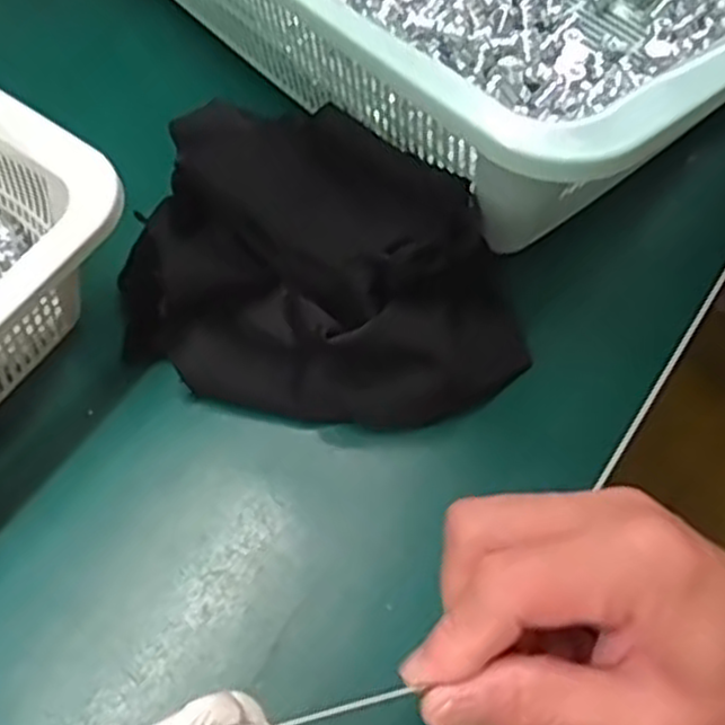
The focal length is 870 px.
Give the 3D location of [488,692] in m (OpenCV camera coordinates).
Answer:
(0.038, 0.099, 0.268)

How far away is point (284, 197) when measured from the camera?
384mm

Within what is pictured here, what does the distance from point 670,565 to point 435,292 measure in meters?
0.150

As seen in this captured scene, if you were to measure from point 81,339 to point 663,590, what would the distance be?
0.273 meters

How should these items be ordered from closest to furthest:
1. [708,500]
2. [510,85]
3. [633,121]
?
[633,121] < [510,85] < [708,500]

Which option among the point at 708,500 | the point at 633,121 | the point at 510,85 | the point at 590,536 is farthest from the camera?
the point at 708,500

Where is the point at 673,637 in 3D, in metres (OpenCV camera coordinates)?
(0.086, 0.077, 0.252)

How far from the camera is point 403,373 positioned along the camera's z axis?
14.61 inches

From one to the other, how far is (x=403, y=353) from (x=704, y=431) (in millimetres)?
1207

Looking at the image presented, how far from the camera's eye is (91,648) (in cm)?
34.1

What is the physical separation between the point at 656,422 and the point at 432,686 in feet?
4.124

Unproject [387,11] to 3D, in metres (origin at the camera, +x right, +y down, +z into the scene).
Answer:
(0.014, -0.209, 0.514)

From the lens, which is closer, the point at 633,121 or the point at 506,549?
the point at 506,549

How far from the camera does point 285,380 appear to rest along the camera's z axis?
1.265 ft

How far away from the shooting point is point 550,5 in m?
0.526

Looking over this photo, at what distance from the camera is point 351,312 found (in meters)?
0.367

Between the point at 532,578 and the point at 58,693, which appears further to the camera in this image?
the point at 58,693

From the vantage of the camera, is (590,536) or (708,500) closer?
(590,536)

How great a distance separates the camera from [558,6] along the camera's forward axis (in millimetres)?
525

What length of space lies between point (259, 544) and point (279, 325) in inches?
3.82

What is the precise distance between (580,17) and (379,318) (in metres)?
0.277

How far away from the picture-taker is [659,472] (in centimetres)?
144.6

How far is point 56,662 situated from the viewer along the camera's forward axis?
13.40 inches
